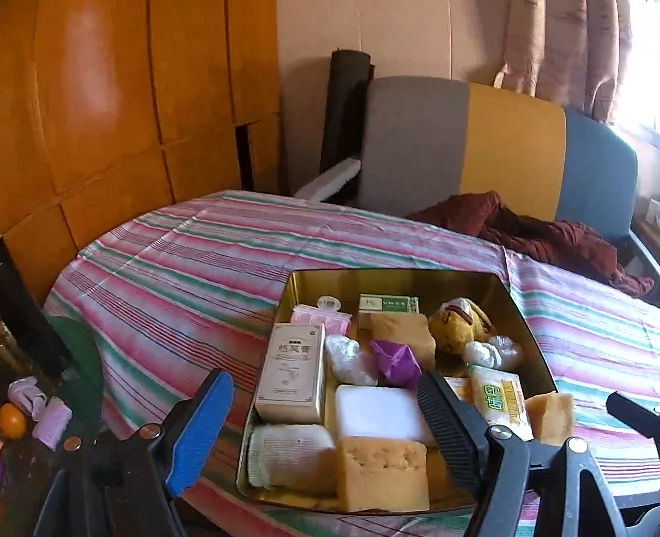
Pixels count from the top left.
- point (302, 97) to point (304, 466) straight line (centimeters): 149
- which nearer point (382, 297) or point (470, 113): point (382, 297)
- closest to lens, point (304, 466) or point (450, 218): point (304, 466)
- point (302, 97) vs point (547, 352) farther: point (302, 97)
